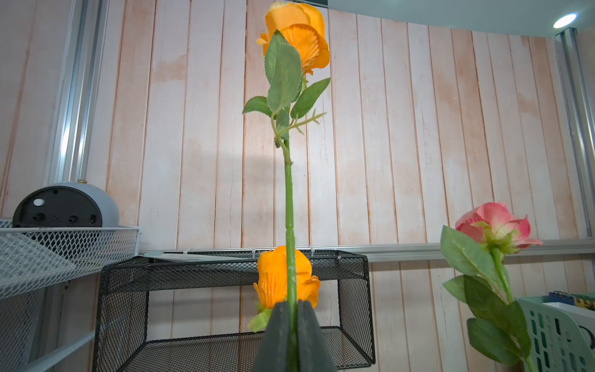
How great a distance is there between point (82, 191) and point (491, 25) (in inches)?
39.06

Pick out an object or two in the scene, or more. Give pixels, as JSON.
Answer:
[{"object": "tall orange rose", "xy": [288, 209]}]

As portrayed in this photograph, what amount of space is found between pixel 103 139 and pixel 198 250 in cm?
26.8

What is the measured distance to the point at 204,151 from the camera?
1.389 feet

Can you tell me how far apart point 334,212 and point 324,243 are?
6.7 centimetres

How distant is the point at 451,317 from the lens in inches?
18.11

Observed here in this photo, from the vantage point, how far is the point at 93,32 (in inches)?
15.65

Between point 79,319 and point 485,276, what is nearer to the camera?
point 485,276

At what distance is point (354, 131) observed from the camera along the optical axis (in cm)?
49.6

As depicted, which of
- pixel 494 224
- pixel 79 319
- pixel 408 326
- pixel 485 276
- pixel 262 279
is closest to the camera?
pixel 262 279

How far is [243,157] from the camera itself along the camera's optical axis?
43.7 centimetres

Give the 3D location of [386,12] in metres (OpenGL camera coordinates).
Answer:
(0.248, 0.437, -0.548)

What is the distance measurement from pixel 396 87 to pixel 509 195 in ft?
1.27

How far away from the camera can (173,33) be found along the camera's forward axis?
447 millimetres

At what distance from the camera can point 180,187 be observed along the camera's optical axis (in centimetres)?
40.6

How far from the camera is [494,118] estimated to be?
561 mm

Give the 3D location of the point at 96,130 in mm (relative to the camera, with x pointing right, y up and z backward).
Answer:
(-370, 106, -393)

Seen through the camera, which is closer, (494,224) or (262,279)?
(262,279)
